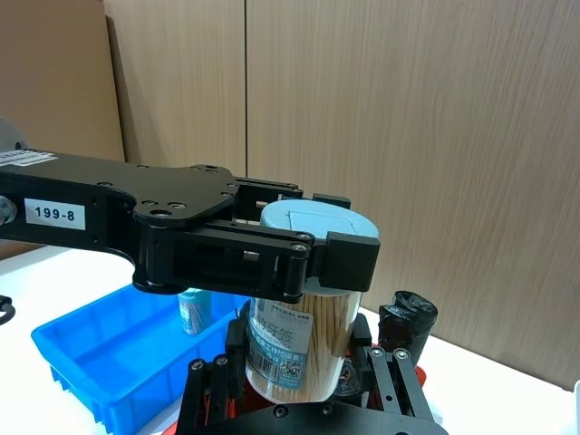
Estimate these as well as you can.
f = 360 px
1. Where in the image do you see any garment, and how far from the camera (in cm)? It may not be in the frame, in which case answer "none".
none
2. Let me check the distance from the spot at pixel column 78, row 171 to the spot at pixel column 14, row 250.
approx. 81.0 centimeters
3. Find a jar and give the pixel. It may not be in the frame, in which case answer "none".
column 303, row 318
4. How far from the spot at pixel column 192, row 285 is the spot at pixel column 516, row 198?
approx. 46.2 centimeters
